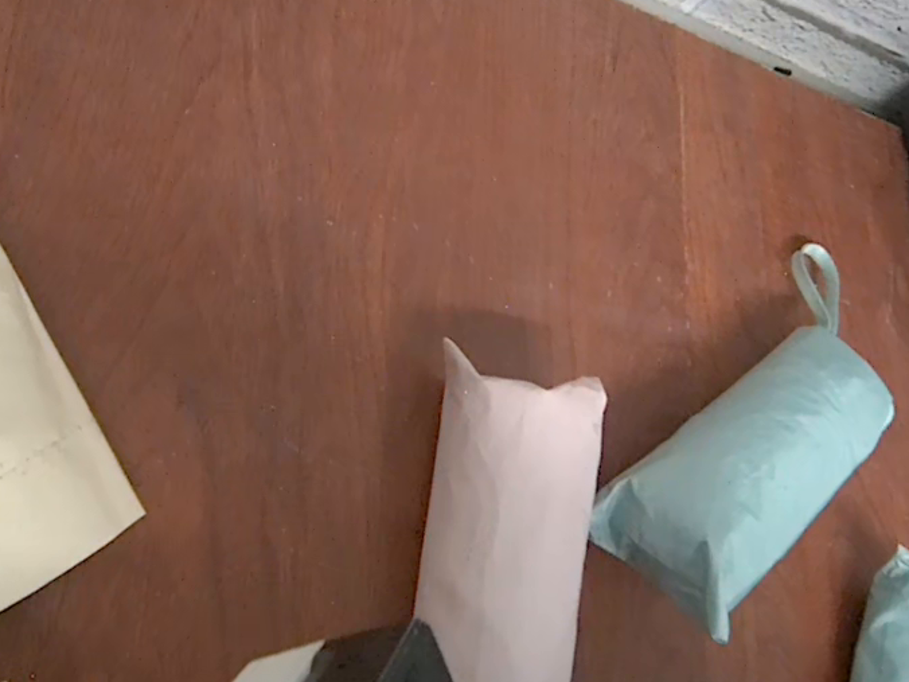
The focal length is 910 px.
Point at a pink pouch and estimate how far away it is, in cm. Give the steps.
Position in the image: (502, 560)
Edges: (426, 525), (587, 543)
Apparent size = √((587 - 426)² + (543 - 525)²) = 162 px
True size ≈ 6.1 cm
Distance = focal length · true size / apparent size = 910 · 6.1 / 162 = 34.3 cm
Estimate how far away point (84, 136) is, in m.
0.342
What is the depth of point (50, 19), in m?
0.348
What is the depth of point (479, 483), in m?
0.340
